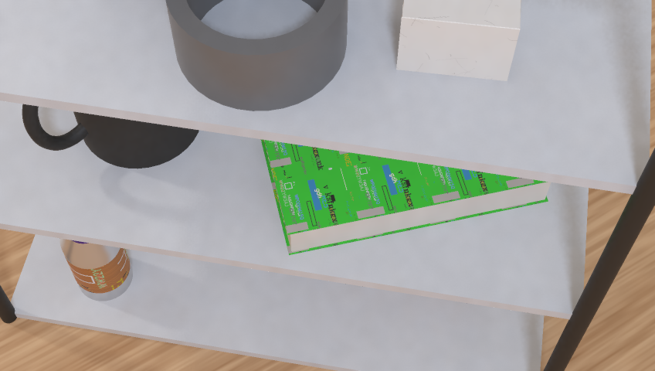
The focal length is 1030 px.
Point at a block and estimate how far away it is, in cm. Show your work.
Position in the image: (459, 37)
Endpoints: (400, 29), (517, 41)
Span in the image = √((517 - 400)² + (41 - 29)²) = 118 px
True span ≈ 6.1 cm
Depth = focal length · true span / span in the image = 1030 · 6.1 / 118 = 53.2 cm
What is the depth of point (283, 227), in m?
0.699
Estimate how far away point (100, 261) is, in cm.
79.1
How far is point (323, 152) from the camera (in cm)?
69.7
